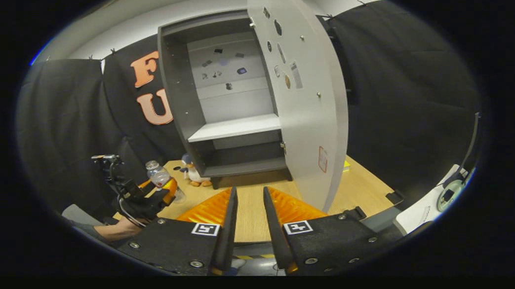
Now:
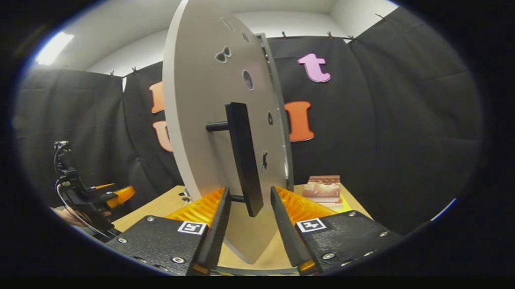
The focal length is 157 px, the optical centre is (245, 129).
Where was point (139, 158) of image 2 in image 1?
[126, 137]
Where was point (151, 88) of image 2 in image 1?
[132, 64]
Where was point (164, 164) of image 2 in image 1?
[151, 140]
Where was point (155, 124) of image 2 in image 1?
[139, 99]
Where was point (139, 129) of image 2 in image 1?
[123, 107]
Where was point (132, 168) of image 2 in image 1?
[121, 149]
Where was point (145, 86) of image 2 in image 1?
[126, 64]
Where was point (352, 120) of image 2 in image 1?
hidden
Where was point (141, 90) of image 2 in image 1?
[122, 68]
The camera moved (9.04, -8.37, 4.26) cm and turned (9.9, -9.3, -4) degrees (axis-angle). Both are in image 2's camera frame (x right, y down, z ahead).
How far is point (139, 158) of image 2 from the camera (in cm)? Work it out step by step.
Same point in image 1: (126, 137)
Lens distortion: too large to triangulate
Estimated depth ≈ 113.8 cm
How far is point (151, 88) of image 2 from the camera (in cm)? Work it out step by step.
Same point in image 1: (132, 64)
Lens distortion: too large to triangulate
Estimated depth ≈ 111.8 cm
